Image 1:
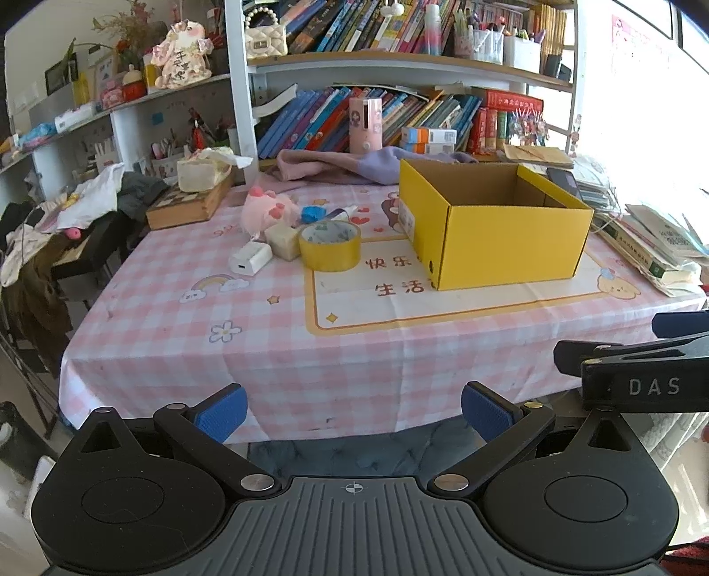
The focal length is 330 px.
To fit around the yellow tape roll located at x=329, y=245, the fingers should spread 9cm.
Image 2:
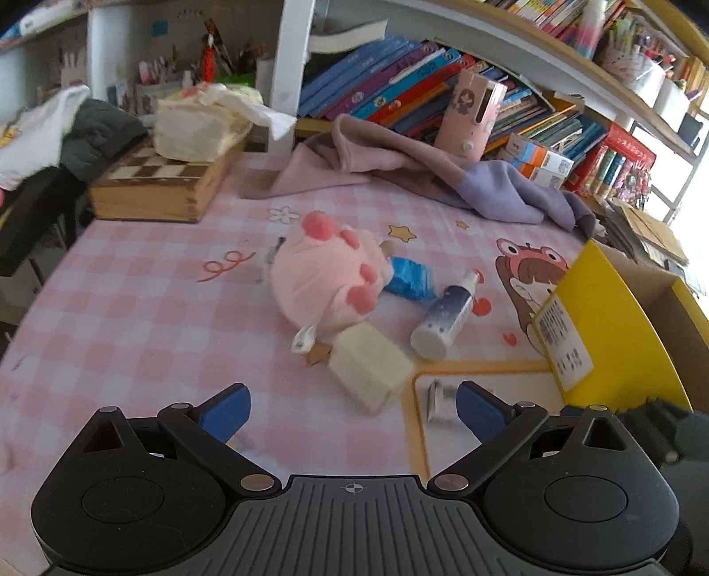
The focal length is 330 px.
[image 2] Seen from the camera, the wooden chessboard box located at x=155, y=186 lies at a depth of 29cm.
